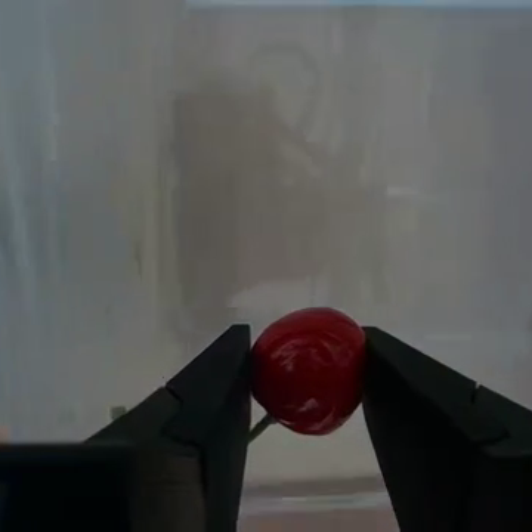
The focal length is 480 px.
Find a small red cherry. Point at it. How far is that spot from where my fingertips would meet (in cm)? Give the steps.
Where the fingertips would meet: pixel (306, 354), depth ≈ 11.0 cm
Small red cherry: pixel (309, 346), depth ≈ 9.1 cm
Forward = object depth - fingertip depth = 9.1 - 11.0 = -1.9 cm
Right of the fingertips ≈ -0.1 cm
Down from the fingertips ≈ -0.5 cm
Total distance = √(forward² + right² + down²) = √((-1.9)² + (-0.1)² + (-0.5)²) = 2.0 cm
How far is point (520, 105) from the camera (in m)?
0.145
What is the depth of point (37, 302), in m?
0.146
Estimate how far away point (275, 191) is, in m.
0.144
